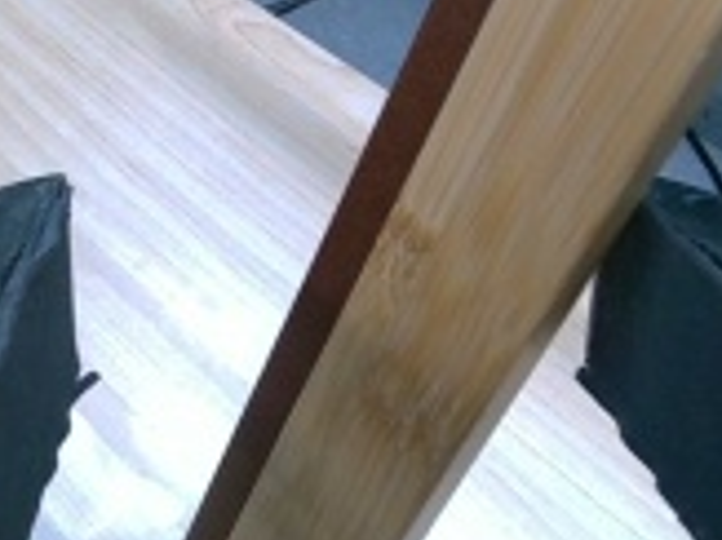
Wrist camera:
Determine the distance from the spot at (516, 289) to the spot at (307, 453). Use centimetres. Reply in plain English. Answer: The straight-line distance between the spot at (516, 289) and the spot at (307, 453) is 3.3 cm.
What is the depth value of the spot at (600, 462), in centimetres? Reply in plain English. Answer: Looking through the camera, the spot at (600, 462) is about 32.4 cm away.
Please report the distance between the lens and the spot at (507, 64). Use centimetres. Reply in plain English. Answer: The estimated depth of the spot at (507, 64) from the camera is 9.0 cm.
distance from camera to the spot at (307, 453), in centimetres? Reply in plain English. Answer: The spot at (307, 453) sits 11.4 cm from the camera.
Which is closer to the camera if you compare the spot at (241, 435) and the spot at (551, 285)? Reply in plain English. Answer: The nearer to the camera, of the spot at (241, 435) and the spot at (551, 285), is the spot at (551, 285).
